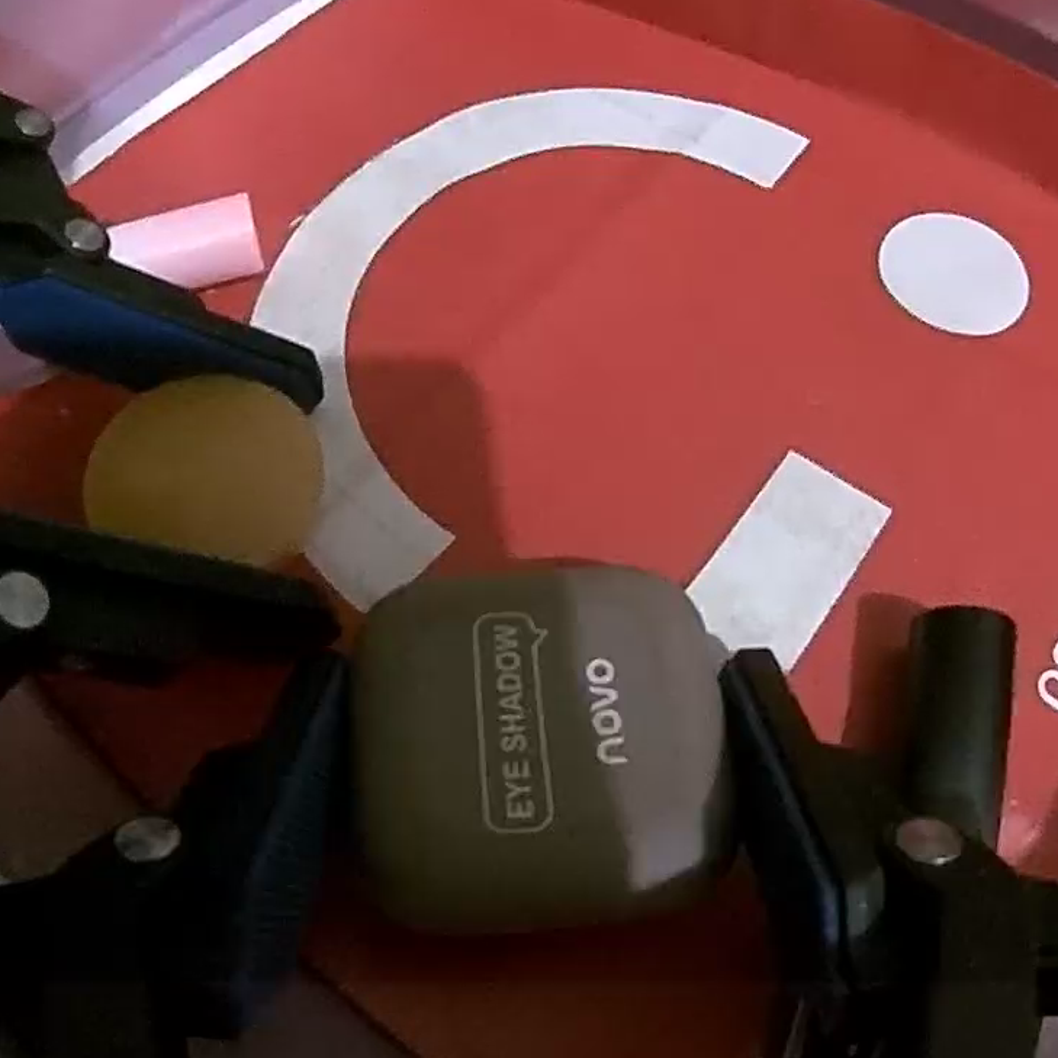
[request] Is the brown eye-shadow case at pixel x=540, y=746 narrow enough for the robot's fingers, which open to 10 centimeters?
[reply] yes
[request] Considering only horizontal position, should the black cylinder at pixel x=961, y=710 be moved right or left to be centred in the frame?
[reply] left
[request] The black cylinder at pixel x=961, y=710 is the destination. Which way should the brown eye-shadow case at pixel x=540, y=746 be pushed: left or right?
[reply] right
